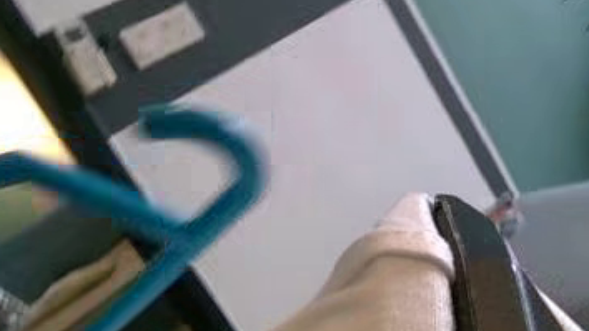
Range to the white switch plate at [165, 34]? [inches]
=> Approx. 48.1 in.
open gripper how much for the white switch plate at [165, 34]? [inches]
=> Approx. 2.8 in.
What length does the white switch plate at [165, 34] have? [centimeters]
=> Approx. 14.1 cm.
